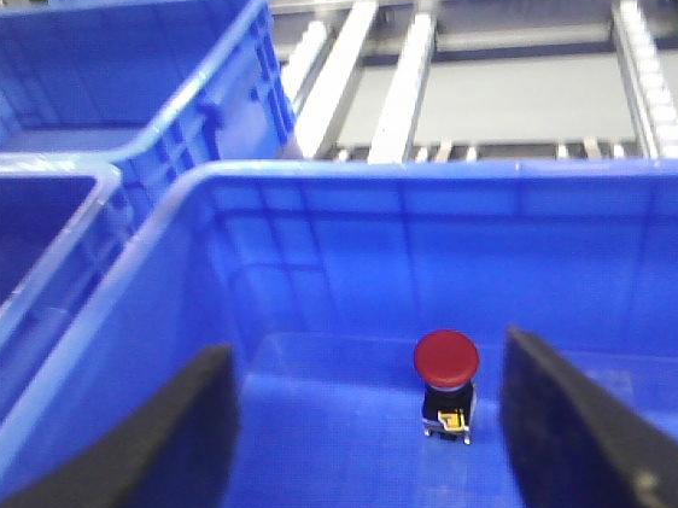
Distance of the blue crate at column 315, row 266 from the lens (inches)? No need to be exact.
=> 17
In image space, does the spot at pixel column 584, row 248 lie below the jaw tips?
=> no
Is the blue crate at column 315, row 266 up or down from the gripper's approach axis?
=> down
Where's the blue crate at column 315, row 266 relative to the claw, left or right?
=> left
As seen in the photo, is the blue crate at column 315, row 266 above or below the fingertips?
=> above
